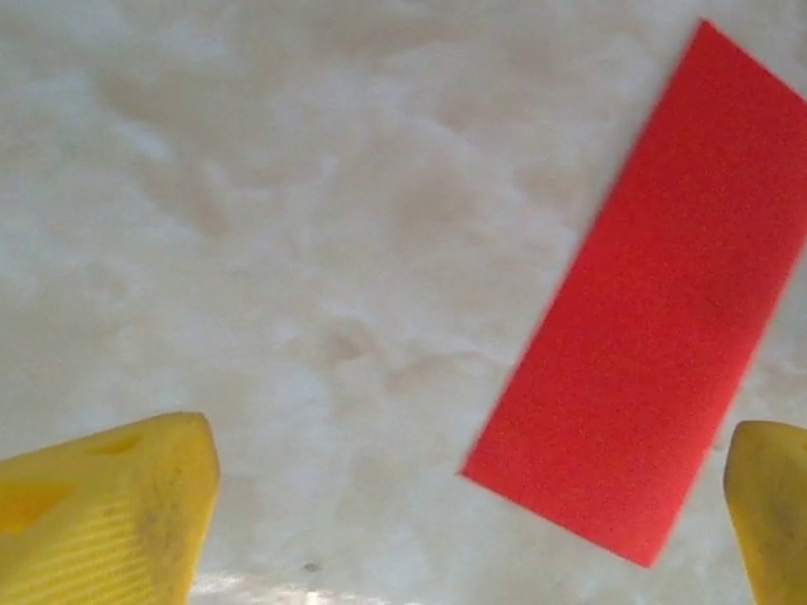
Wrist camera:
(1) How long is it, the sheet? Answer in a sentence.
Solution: That's around 0.202 meters.
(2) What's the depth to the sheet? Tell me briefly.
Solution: Maybe 0.253 meters.
